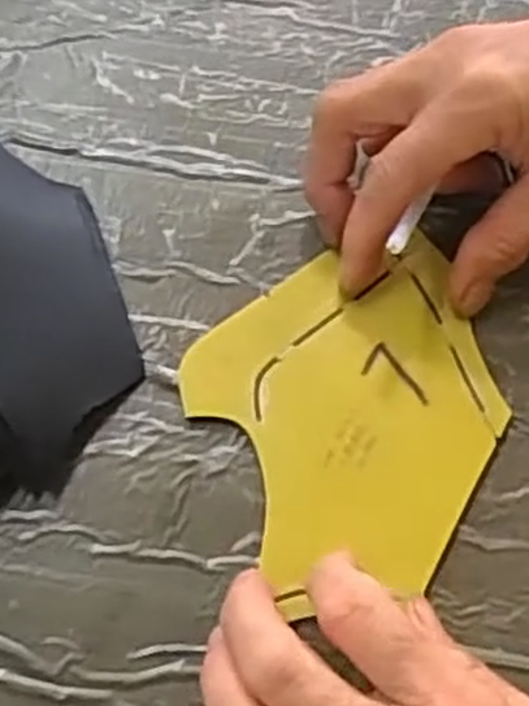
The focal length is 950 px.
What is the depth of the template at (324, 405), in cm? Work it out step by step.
Edge pixels: (278, 282), (427, 591)
Actual span ≈ 11.6 cm
Span in the image = √((427 - 278)² + (591 - 282)²) = 343 px
Depth = focal length × actual span / span in the image = 950 × 11.6 / 343 = 32.1 cm
